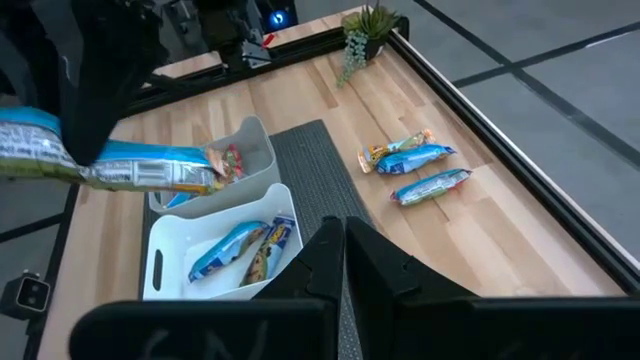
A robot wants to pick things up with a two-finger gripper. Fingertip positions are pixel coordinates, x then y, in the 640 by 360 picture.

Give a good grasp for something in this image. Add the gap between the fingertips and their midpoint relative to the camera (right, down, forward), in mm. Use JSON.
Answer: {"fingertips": [[425, 211], [435, 171]], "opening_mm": 78, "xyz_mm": [170, 18, 495]}

